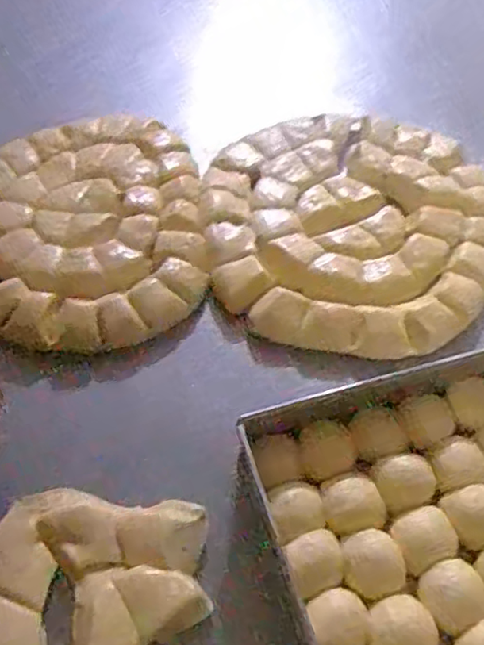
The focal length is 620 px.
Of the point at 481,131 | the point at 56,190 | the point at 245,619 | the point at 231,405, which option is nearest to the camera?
the point at 245,619

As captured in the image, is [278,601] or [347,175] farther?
[347,175]

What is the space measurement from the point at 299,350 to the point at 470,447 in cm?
15.9

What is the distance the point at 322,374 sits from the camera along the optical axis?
1.800 feet

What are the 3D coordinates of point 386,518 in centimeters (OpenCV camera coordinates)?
(10.4, 14.2, 45.5)

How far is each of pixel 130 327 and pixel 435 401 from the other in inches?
10.41

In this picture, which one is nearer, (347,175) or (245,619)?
(245,619)

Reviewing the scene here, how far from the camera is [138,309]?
0.555 meters

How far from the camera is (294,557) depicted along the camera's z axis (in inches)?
17.09

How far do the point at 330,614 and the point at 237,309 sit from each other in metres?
0.264

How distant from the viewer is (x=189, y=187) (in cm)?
63.0

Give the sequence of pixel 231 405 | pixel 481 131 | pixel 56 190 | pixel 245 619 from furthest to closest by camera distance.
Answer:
pixel 481 131 → pixel 56 190 → pixel 231 405 → pixel 245 619

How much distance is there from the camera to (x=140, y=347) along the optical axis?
55.1cm

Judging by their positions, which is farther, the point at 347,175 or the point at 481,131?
the point at 481,131

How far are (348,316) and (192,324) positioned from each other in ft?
0.459

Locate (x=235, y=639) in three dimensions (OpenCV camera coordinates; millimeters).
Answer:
(-5, 209, 408)

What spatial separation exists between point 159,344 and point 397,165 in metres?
0.325

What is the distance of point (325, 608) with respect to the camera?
418mm

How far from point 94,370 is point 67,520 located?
13.5 cm

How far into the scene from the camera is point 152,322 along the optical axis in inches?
21.93

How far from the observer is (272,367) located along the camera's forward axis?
55.1cm

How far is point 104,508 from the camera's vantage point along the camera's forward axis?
459mm

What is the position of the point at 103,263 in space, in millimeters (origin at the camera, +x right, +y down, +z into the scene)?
(-128, -54, 567)
